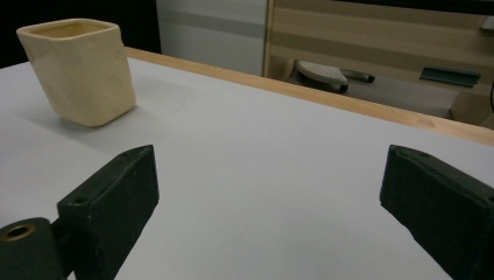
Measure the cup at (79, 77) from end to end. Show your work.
Real size ≈ 13.5 cm
Opposite edges: (65, 20), (92, 126)
Apparent size = √((92 − 65)² + (126 − 20)²) = 109 px
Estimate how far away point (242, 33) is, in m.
1.47
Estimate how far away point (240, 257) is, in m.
0.19
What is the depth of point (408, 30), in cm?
112.7
